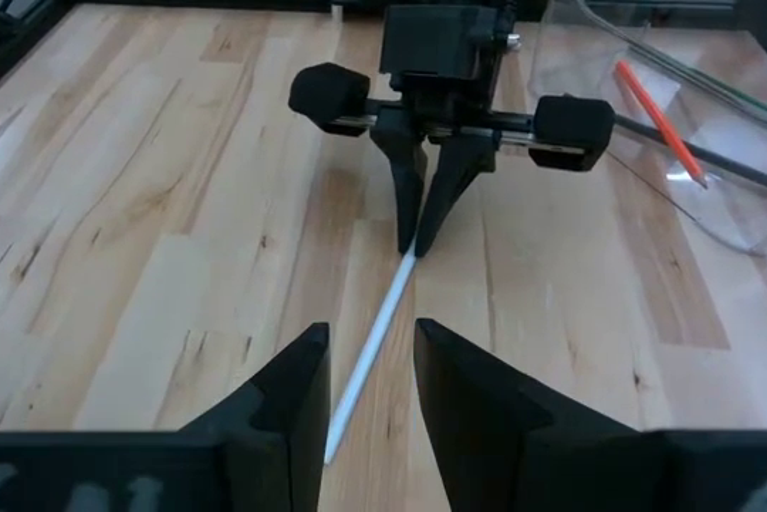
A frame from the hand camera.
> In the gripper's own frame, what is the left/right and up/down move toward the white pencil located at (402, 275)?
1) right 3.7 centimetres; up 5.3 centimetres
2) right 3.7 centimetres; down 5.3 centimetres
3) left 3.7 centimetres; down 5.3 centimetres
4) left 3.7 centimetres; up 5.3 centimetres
2
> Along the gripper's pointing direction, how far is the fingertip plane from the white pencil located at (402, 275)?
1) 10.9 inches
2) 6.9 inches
2
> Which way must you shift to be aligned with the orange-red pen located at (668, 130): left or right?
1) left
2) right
2
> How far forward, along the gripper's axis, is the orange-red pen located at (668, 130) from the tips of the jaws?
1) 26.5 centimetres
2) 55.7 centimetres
1
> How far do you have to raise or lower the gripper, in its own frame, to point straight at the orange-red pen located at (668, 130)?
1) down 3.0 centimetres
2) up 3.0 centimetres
2
